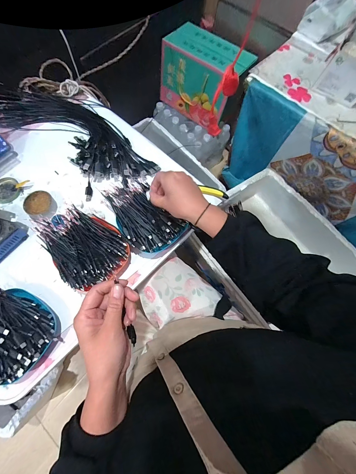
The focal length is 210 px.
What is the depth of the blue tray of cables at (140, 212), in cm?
44.6
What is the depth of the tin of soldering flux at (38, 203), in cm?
47.2
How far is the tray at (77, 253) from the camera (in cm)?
42.3
